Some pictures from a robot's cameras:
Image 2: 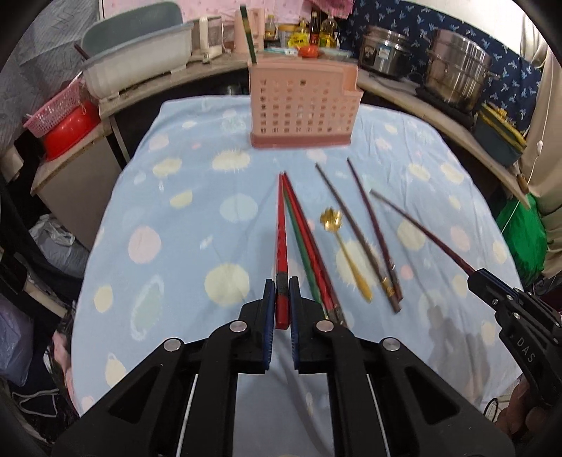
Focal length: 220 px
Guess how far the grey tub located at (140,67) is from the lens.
Roughly 428 mm from the viewpoint.
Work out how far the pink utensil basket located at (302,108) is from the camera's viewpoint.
The camera is 298 mm from the pink utensil basket located at (302,108).
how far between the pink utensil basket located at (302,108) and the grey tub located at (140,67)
I'd say 593 mm.
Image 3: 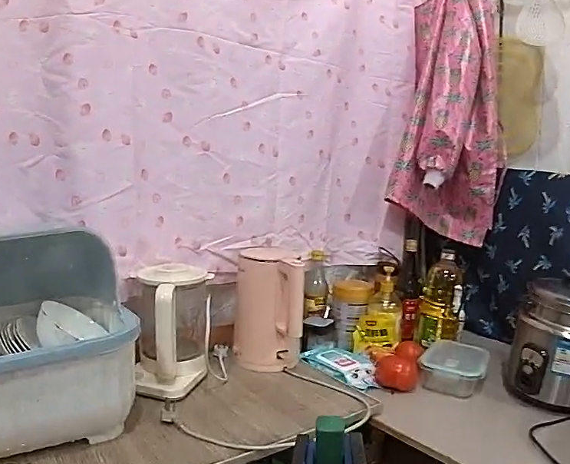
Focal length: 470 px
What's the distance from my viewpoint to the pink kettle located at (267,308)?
Maybe 948 mm.
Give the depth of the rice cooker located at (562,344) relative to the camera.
The camera is 822 mm from the rice cooker located at (562,344).
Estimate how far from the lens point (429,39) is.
Depth: 1252 mm.
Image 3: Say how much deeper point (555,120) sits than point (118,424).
Roughly 519 mm farther from the camera.
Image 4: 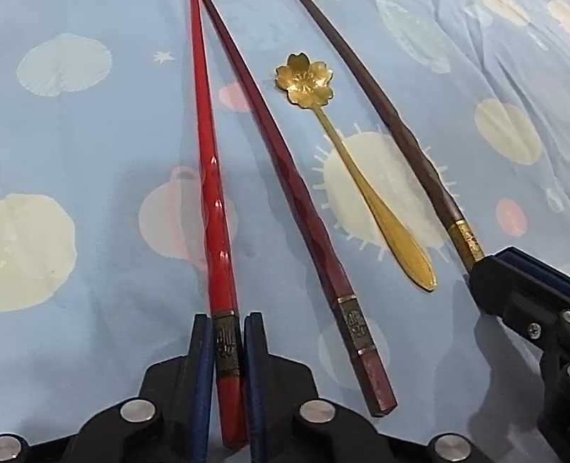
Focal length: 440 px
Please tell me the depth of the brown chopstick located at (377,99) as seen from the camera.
I'd say 200 mm.
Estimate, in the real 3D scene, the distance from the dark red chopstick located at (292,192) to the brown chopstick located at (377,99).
~75 mm
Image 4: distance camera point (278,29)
It's 218 mm away.
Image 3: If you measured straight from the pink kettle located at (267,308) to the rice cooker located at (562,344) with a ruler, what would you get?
roughly 614 mm
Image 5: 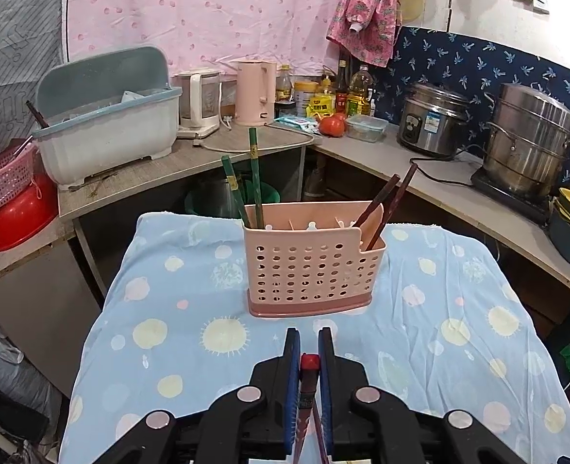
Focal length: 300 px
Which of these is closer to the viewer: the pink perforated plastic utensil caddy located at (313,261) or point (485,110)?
Pretty sure it's the pink perforated plastic utensil caddy located at (313,261).
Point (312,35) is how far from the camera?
1171 mm.
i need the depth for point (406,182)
About 385 mm from the camera.
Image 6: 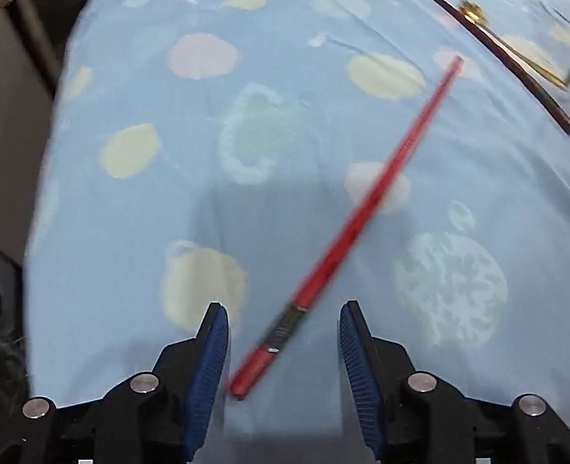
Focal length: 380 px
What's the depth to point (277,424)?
It's 118 mm away.
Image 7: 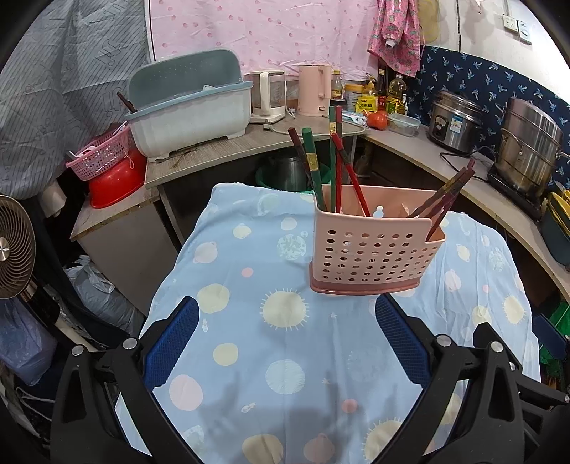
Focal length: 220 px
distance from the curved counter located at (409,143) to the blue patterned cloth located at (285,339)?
Close to 856 mm.
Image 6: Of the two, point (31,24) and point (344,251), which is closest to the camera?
Should be point (344,251).
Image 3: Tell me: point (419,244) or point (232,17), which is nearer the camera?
Should be point (232,17).
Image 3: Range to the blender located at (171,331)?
I'd say 801 mm.
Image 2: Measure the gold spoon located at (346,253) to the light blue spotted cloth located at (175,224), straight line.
About 206 mm apart.
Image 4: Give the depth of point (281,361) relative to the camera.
Point (281,361) sits about 99 mm away.
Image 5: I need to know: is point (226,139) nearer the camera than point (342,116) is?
yes
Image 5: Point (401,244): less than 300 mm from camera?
no
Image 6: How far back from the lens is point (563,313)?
130 mm, roughly.
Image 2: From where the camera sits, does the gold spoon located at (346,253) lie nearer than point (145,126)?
yes
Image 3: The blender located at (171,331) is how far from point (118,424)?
Around 192 mm, point to point.
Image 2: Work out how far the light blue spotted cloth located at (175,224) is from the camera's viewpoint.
Approximately 243 mm.
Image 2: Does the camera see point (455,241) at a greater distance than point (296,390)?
yes
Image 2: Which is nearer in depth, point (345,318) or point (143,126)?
Point (345,318), I think.
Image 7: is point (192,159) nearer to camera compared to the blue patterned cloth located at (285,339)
no
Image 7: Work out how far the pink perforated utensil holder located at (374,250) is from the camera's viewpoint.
Maybe 247 mm.
